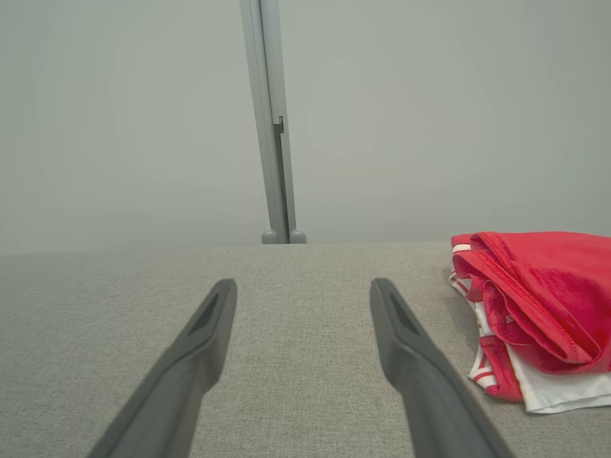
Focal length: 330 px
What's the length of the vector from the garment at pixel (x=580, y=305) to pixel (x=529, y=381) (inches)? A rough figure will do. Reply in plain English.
About 3 in, straight-line.
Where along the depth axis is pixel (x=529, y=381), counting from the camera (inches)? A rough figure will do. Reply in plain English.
Roughly 9 in.
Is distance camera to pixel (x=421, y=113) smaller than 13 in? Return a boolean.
false
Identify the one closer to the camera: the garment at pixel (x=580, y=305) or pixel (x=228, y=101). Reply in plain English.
The closer one is the garment at pixel (x=580, y=305).
